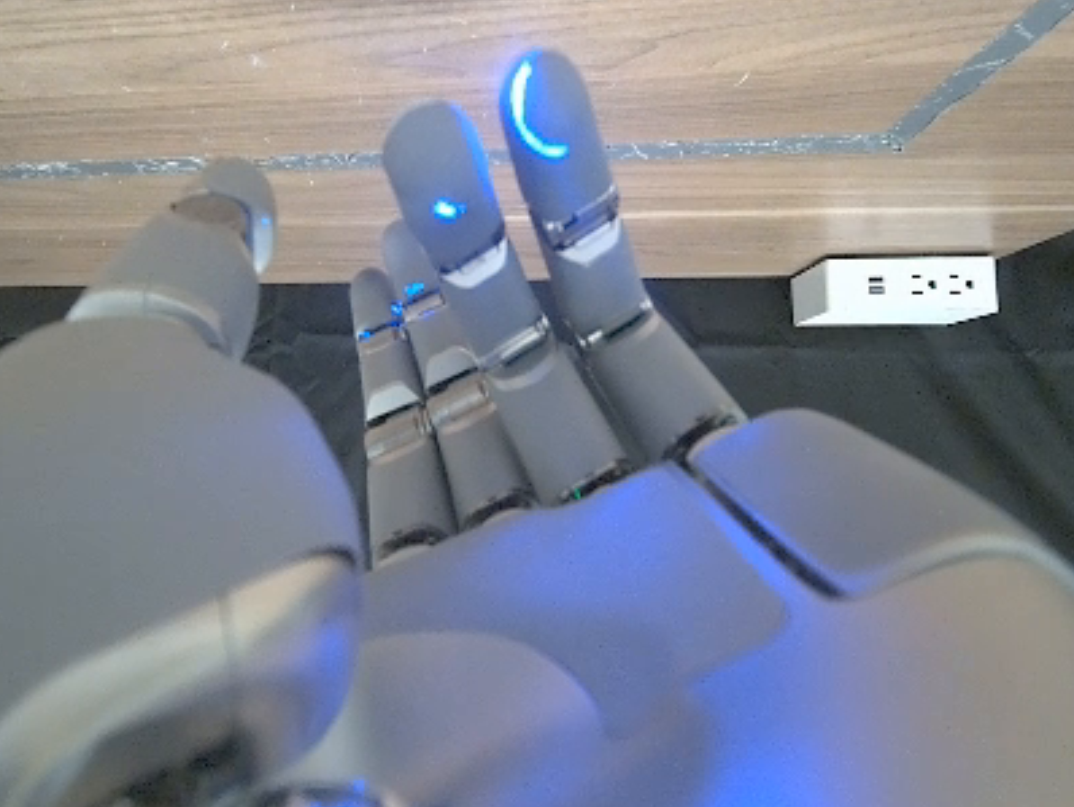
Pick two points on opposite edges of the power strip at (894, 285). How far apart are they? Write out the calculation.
Actual size: about 6.0 cm
Endpoints: (894, 257), (894, 325)
Size in pixels = 325 - 257 = 68 px
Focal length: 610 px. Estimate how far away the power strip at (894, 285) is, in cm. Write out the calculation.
Distance from the camera = focal length * actual size / size in pixels = 610 * 6.0 / 68 = 53.8 cm
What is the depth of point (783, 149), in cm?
32.9
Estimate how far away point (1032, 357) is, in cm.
52.1
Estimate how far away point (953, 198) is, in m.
0.390
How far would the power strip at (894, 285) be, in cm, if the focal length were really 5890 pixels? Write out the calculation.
Distance from the camera = focal length * actual size / size in pixels = 5890 * 6.0 / 68 = 519.7 cm
